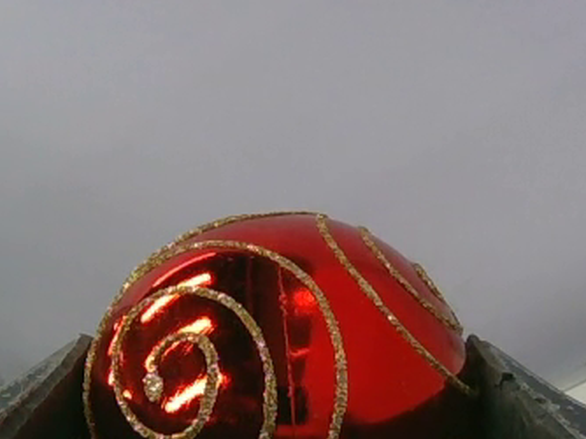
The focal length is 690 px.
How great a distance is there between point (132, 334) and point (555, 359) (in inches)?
28.74

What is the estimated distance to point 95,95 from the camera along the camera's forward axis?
61.8 cm

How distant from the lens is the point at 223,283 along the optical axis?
4.55 inches

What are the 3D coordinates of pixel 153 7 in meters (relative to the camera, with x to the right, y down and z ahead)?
(-0.116, -0.175, 0.584)

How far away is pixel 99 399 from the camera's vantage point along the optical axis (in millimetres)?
115

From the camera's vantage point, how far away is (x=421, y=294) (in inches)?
4.77

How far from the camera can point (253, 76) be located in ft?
2.01

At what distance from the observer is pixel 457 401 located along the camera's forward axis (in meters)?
0.11

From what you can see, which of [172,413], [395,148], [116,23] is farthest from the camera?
[395,148]

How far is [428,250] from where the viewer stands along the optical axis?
69.5 centimetres

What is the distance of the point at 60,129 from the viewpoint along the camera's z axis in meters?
0.63

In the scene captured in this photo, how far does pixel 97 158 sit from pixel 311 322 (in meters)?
0.57

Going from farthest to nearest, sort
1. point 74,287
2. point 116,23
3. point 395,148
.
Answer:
point 74,287 → point 395,148 → point 116,23

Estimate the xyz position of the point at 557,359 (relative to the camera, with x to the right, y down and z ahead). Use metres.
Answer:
(0.297, 0.157, 0.757)

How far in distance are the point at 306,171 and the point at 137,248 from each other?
0.19 meters

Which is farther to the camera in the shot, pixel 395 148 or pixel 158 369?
pixel 395 148

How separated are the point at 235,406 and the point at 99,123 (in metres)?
0.56

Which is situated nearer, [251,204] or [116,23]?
[116,23]

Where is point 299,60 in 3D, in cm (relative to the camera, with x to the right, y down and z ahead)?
(0.6, -13.7, 60.5)

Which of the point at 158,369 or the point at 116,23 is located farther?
the point at 116,23

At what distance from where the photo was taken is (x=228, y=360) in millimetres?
109
